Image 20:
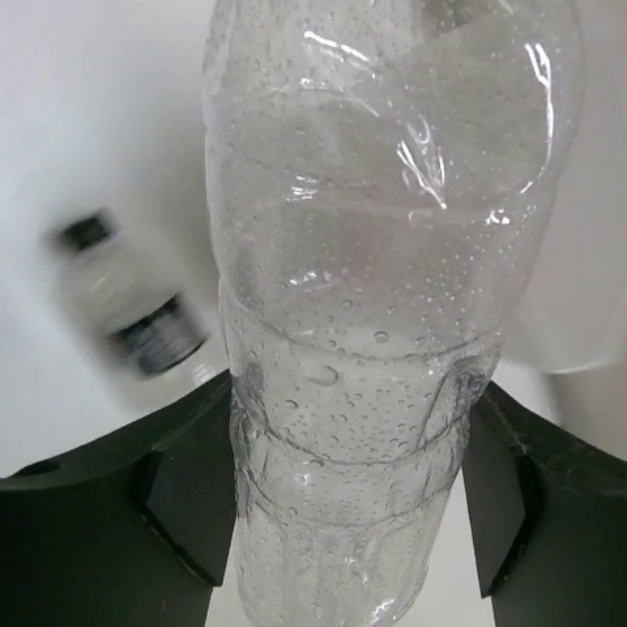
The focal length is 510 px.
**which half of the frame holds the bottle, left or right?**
left

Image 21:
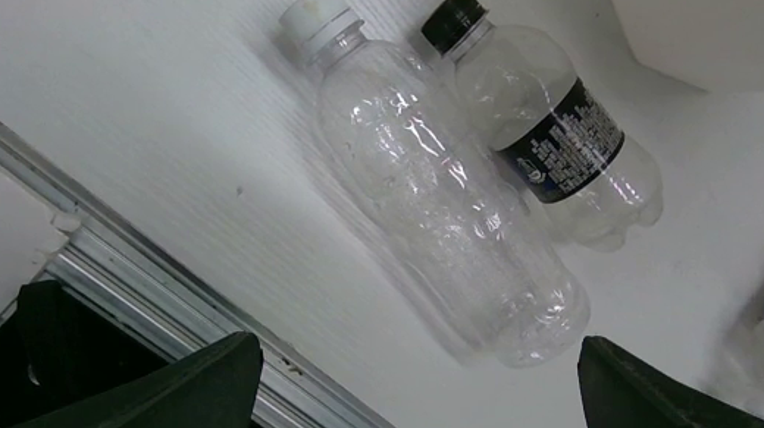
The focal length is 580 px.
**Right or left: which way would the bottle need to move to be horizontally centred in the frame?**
left

